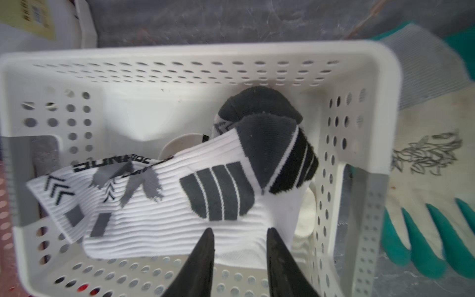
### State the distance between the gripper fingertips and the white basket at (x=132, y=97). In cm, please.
20.1 centimeters.

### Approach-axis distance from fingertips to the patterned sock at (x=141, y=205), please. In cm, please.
4.1 centimeters.

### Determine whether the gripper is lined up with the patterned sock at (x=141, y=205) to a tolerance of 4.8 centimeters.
No.

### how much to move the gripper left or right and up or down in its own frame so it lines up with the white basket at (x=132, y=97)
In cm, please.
13.2 centimeters to the left; 4.5 centimeters up.

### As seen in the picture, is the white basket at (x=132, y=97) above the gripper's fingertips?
Yes.

